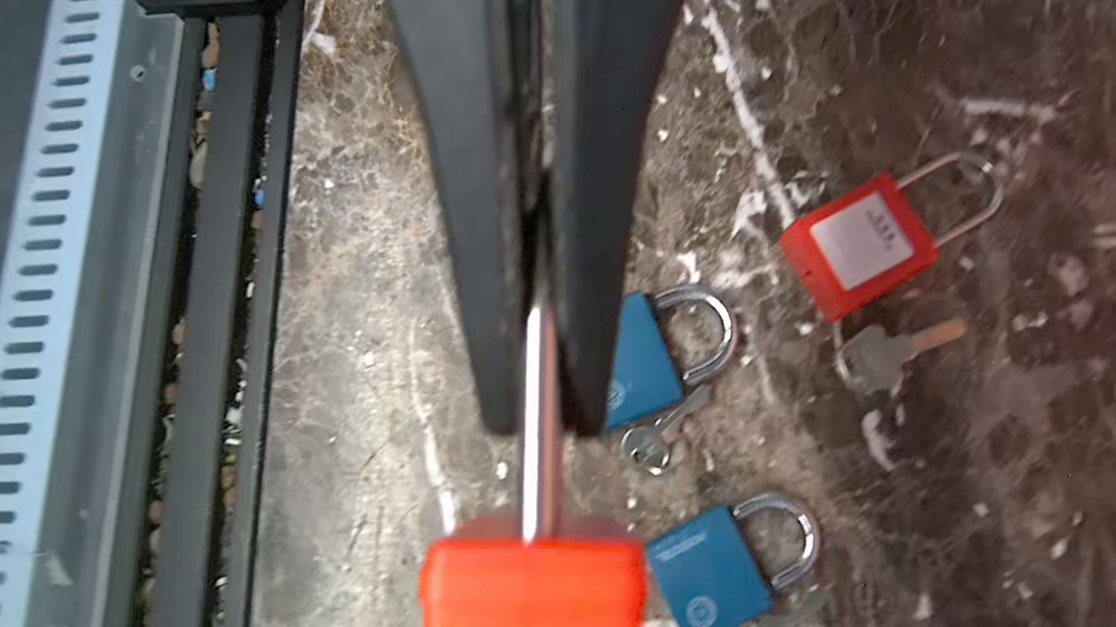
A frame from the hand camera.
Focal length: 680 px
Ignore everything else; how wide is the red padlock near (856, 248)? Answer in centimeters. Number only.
3.8
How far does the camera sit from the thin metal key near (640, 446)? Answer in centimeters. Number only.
26.8
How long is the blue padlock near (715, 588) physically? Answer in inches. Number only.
2.4
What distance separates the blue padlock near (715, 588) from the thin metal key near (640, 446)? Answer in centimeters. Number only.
5.4
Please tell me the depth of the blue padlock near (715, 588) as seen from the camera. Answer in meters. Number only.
0.245
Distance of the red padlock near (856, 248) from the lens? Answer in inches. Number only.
10.4
